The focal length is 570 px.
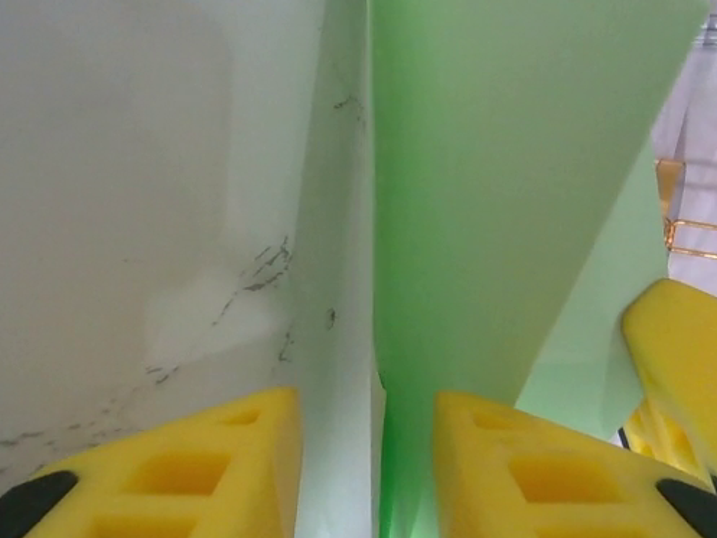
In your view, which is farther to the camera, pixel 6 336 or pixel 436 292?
pixel 436 292

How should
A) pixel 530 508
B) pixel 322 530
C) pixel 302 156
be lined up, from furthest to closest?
pixel 322 530 > pixel 302 156 > pixel 530 508

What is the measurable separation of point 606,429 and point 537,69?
8.8 cm

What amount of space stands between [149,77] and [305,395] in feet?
0.255

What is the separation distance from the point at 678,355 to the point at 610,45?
0.215ft

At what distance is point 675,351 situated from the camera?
0.115 m

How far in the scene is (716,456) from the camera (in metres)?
0.105

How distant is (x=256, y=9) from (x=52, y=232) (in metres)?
0.048

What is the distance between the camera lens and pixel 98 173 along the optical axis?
0.247ft

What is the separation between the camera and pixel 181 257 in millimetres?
90

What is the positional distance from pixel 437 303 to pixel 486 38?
0.045m

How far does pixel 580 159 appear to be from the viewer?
89 millimetres

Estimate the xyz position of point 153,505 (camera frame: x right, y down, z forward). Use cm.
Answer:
(-2.1, 2.4, 5.9)

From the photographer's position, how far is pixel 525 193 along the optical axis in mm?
92

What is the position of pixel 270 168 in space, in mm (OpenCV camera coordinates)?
(-16, -18, 102)

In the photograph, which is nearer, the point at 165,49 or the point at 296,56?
the point at 165,49

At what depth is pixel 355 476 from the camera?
16.0 centimetres

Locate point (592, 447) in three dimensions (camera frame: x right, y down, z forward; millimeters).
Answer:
(29, 22, 71)

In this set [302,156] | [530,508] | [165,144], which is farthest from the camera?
[302,156]

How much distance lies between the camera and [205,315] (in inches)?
3.85

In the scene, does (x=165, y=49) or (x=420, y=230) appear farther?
(x=420, y=230)

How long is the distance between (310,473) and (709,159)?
73.0cm

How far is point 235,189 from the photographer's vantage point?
9.6cm
